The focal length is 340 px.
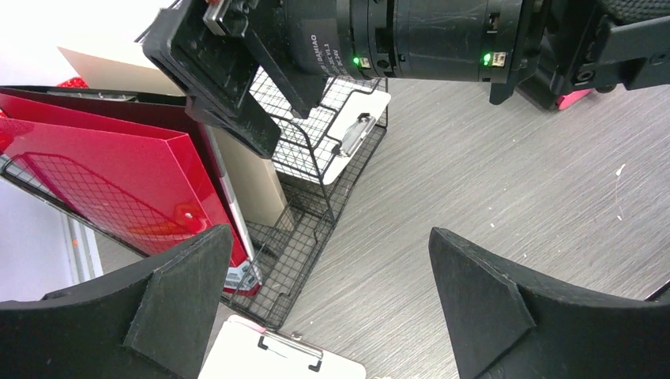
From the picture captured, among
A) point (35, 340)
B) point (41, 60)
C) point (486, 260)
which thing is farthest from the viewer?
point (41, 60)

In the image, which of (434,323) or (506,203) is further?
(506,203)

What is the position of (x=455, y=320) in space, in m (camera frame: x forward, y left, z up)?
(0.116, -0.041, -0.045)

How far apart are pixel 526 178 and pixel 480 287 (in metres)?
0.54

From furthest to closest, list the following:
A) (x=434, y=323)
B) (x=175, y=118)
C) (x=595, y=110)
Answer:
(x=595, y=110) > (x=434, y=323) > (x=175, y=118)

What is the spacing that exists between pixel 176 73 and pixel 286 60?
2.05 inches

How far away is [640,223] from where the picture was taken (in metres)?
0.51

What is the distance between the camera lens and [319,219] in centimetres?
57.3

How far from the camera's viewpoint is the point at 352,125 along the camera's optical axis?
1.609 feet

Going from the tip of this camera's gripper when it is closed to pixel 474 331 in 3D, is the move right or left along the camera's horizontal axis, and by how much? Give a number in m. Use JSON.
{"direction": "right", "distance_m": 0.045}

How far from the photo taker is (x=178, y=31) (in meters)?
0.13

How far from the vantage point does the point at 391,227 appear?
0.55 m

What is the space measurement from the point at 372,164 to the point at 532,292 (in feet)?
1.78

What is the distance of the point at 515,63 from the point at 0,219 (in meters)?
0.74

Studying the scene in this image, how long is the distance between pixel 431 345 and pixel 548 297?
0.45m

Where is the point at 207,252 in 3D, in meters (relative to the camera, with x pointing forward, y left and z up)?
(0.121, 0.045, -0.022)

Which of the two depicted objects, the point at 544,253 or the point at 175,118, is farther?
the point at 544,253

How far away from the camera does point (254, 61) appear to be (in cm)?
17.5

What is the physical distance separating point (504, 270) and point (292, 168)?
0.39 metres

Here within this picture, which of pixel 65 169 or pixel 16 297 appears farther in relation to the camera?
pixel 16 297

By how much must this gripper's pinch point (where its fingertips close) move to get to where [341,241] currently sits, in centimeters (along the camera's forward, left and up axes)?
(40.2, -1.4, -6.3)

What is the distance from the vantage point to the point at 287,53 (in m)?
0.17

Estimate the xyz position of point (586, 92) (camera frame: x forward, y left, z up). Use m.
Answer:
(0.620, -0.462, 0.180)

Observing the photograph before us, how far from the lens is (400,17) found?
0.14 metres

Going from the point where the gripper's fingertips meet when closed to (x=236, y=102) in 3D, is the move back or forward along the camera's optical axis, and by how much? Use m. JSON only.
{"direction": "forward", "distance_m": 0.019}

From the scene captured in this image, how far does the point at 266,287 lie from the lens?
530 millimetres

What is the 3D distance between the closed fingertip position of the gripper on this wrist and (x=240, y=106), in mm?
78
